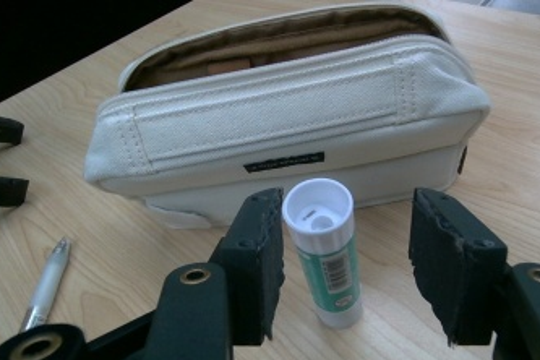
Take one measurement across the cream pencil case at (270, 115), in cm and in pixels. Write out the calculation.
True span: about 17.8 cm
Edges: (91, 140), (480, 88)
Apparent span = sqrt((480 - 91)^2 + (140 - 88)^2) = 392 px
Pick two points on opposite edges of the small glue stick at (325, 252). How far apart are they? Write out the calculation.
True span: about 2.2 cm
Edges: (299, 255), (355, 250)
Apparent span = sqrt((355 - 299)^2 + (255 - 250)^2) = 56 px
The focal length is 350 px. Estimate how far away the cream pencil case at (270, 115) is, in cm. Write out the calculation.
Depth = focal length * true span / apparent span = 350 * 17.8 / 392 = 15.9 cm
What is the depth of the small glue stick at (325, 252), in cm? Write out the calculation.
Depth = focal length * true span / apparent span = 350 * 2.2 / 56 = 13.8 cm
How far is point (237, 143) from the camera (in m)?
0.156
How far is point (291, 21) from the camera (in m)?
0.201
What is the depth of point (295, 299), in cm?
20.5
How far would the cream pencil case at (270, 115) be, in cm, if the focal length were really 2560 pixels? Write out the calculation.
Depth = focal length * true span / apparent span = 2560 * 17.8 / 392 = 116.2 cm
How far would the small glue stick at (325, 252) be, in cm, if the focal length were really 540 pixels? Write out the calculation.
Depth = focal length * true span / apparent span = 540 * 2.2 / 56 = 21.2 cm
